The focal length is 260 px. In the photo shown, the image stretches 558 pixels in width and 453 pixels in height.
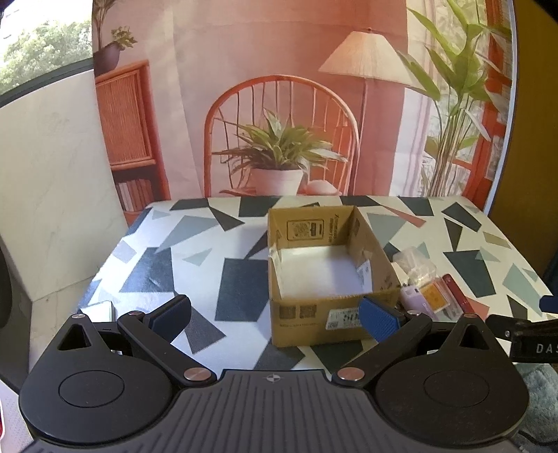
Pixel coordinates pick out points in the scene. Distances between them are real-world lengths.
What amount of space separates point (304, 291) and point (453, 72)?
0.638 m

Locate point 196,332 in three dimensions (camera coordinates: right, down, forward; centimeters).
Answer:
(-11.0, 14.2, 32.3)

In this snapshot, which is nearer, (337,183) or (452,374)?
(452,374)

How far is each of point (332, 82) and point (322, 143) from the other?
6.23 inches

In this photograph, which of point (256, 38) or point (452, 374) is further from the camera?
point (256, 38)

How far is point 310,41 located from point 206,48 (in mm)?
237

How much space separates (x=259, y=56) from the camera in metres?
0.479

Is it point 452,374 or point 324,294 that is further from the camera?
point 324,294

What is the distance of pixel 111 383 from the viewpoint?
1.79 inches

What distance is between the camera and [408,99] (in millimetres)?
508

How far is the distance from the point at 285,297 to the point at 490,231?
1.798 feet

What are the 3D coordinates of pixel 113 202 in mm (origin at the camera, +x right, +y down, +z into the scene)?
(-889, -149, 1197)

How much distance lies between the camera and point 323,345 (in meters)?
0.303

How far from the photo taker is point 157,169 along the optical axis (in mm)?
642

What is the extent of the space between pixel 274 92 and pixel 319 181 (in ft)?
0.838

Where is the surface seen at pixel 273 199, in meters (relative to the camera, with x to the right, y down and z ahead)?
(-0.005, -0.080, 0.660)

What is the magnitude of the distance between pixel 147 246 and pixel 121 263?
70 mm

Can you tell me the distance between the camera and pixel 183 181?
0.664 m

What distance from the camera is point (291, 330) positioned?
0.279 m

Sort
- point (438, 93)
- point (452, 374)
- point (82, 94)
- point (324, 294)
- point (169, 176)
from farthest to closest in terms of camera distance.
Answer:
point (82, 94)
point (169, 176)
point (438, 93)
point (324, 294)
point (452, 374)

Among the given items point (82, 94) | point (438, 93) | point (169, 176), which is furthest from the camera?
point (82, 94)

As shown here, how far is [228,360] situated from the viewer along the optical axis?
0.288 m

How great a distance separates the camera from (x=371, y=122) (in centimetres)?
55.9
